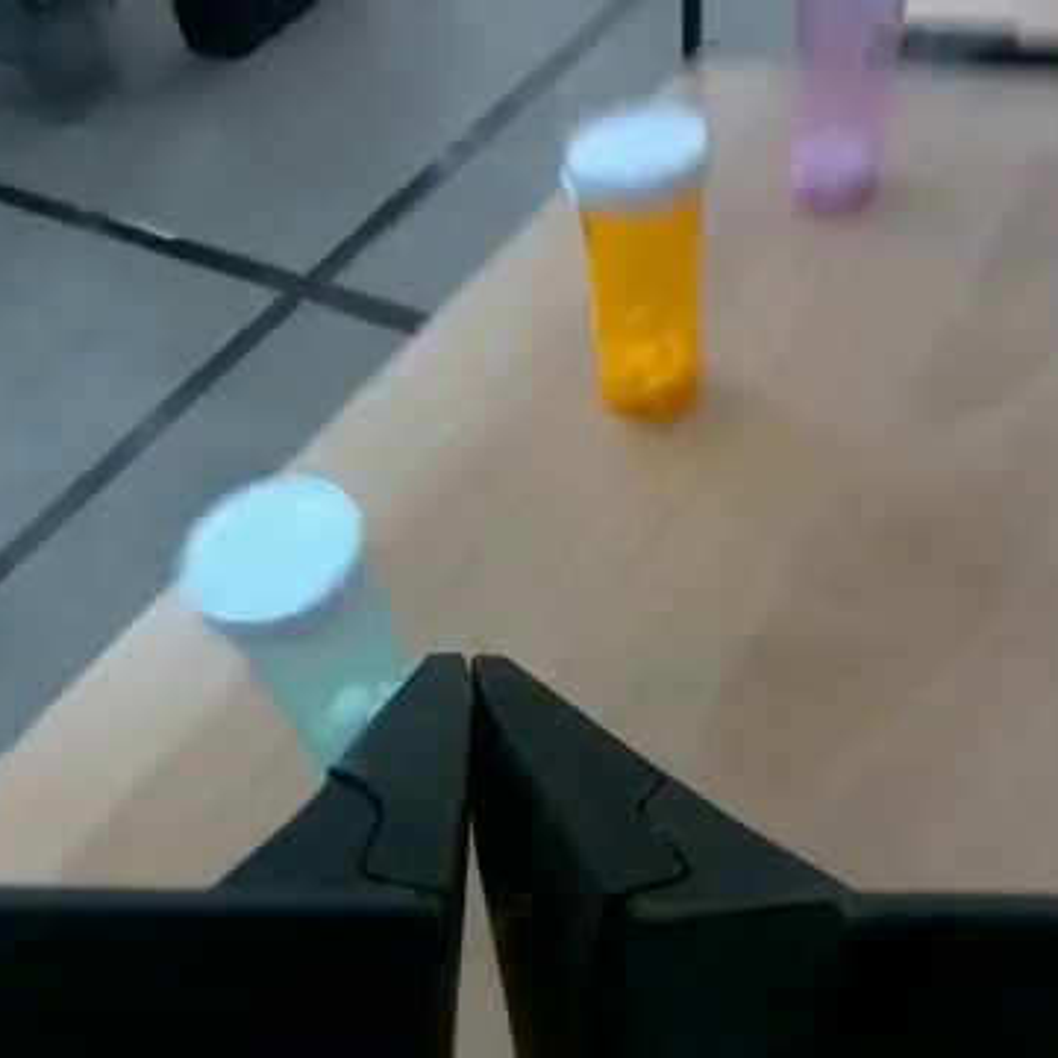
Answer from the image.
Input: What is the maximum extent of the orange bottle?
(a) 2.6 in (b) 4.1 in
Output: a
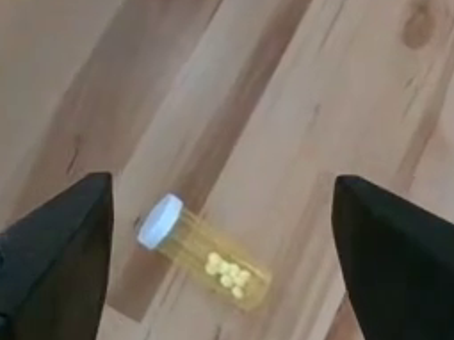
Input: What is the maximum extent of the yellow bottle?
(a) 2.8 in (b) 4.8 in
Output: a
